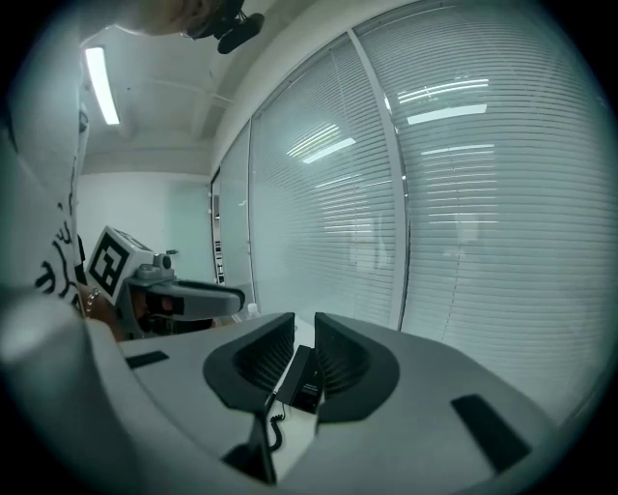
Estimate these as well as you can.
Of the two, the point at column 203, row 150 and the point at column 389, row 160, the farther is the point at column 203, row 150.
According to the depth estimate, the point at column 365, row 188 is 49.5 centimeters from the camera.
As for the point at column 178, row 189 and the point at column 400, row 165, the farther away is the point at column 178, row 189.
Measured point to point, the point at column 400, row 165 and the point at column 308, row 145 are 48.6 centimeters apart.
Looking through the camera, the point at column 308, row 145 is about 66.4 centimeters away.
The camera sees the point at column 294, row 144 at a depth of 73.6 centimeters.
